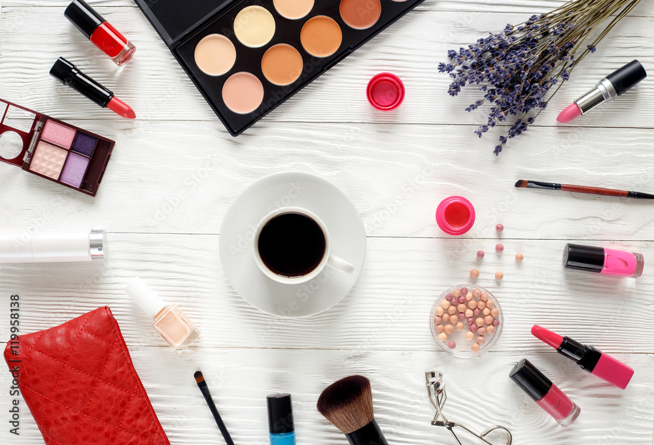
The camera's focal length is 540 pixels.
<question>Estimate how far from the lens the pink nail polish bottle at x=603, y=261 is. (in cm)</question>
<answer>48.9 centimeters.</answer>
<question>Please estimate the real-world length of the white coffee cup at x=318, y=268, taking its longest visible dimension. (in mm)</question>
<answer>86 millimeters.</answer>
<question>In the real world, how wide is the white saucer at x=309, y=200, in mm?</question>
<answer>125 millimeters.</answer>
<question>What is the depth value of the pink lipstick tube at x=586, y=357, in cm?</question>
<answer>48.5 centimeters.</answer>
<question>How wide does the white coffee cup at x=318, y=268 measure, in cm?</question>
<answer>6.1 centimeters.</answer>
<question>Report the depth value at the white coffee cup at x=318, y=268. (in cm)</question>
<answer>43.4 centimeters.</answer>
